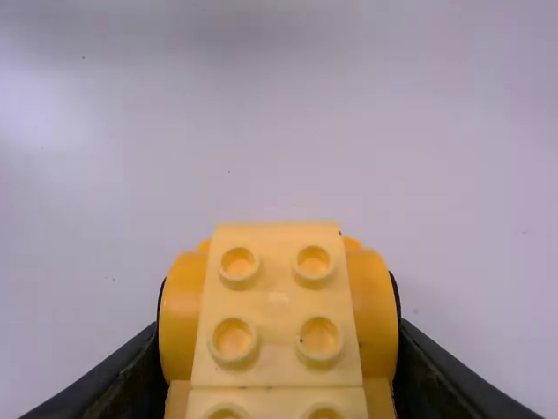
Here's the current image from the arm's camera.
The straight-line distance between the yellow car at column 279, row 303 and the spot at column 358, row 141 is 11.4cm.
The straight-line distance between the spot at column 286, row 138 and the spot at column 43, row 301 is 11.8cm.
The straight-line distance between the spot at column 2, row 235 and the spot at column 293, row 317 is 13.1cm.
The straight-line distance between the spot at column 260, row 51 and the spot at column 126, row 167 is 12.2cm.
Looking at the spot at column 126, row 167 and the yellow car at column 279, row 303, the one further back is the spot at column 126, row 167.
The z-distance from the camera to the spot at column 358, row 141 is 16.5cm.
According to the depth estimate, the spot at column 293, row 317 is 6.9cm from the camera.
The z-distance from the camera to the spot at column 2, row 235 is 13.5cm.
